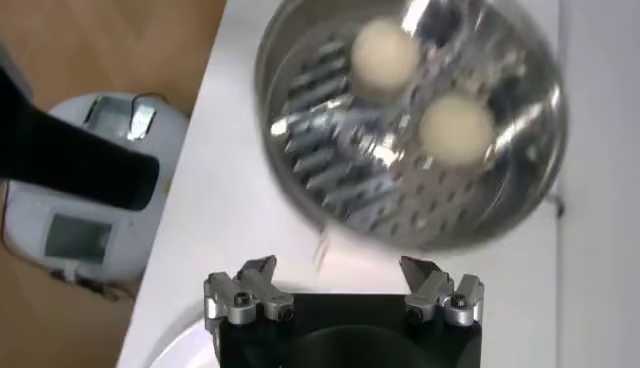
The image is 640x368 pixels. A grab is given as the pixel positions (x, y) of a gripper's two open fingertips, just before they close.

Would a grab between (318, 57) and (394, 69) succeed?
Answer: No

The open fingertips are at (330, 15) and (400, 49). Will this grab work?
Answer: No

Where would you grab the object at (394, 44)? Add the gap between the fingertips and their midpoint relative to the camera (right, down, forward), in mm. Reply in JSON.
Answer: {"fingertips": [[347, 46], [420, 77]], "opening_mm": 90, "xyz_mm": [68, -140, 370]}

